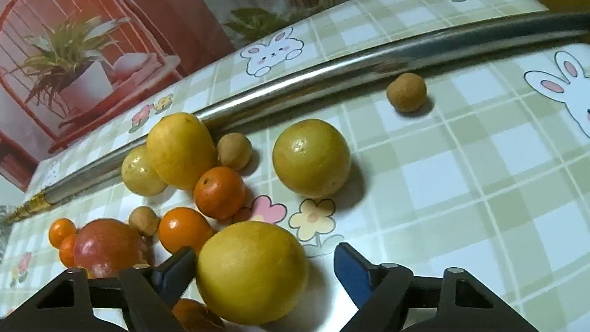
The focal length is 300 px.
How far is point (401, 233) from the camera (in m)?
0.157
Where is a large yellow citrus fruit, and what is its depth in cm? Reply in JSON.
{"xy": [251, 273], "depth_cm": 11.6}
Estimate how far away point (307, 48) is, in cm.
30.4
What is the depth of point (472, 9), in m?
0.223
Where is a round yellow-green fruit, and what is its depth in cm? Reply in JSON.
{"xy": [311, 158], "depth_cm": 16.8}
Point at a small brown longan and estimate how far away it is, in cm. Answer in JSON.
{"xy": [406, 92], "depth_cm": 18.4}
